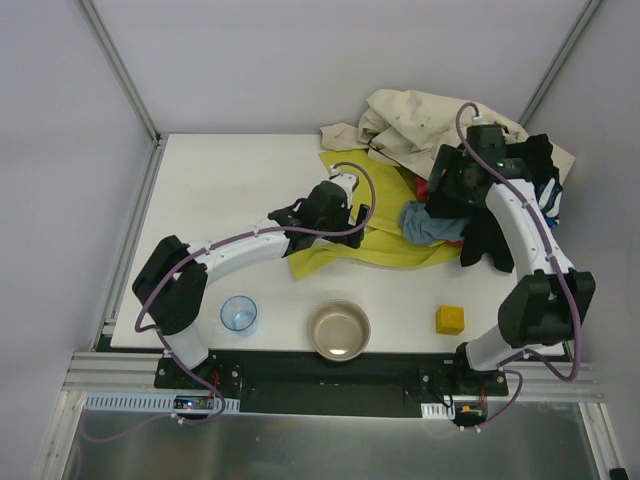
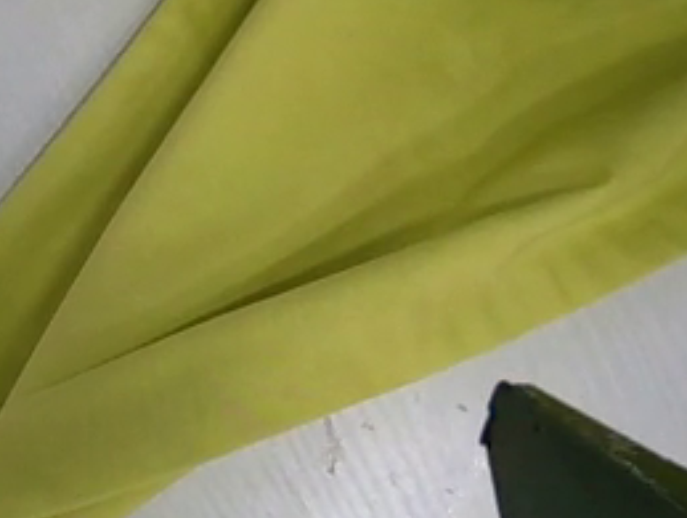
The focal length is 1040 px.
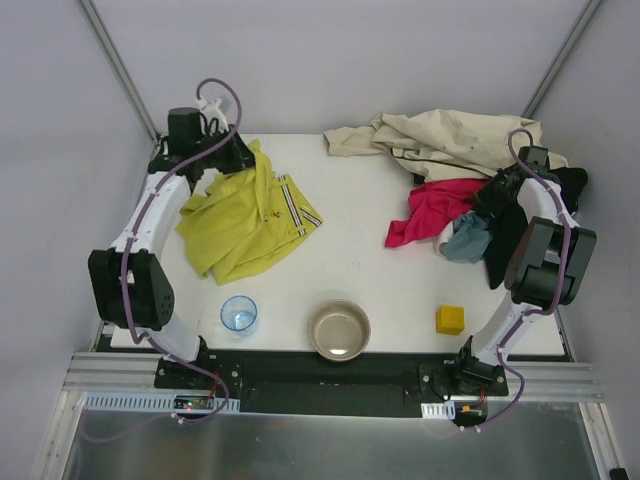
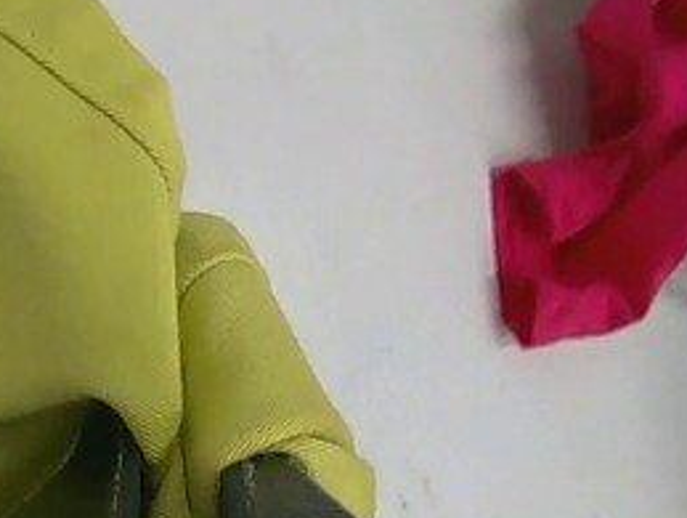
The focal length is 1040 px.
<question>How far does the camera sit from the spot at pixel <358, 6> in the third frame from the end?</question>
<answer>roughly 25.7cm</answer>
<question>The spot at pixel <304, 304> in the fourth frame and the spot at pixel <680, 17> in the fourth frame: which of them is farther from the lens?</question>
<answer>the spot at pixel <680, 17> in the fourth frame</answer>
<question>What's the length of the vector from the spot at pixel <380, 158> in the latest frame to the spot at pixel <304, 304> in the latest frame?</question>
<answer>roughly 8.2cm</answer>
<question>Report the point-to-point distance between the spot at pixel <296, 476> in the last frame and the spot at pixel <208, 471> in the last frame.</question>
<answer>roughly 1.1cm</answer>
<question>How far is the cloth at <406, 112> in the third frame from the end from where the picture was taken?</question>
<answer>roughly 26.3cm</answer>
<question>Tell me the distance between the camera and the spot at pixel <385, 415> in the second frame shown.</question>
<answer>roughly 27.6cm</answer>
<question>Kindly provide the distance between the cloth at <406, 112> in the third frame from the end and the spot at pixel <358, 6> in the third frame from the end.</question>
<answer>roughly 2.8cm</answer>
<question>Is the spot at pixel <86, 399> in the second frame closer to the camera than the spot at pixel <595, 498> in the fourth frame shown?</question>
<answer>yes</answer>
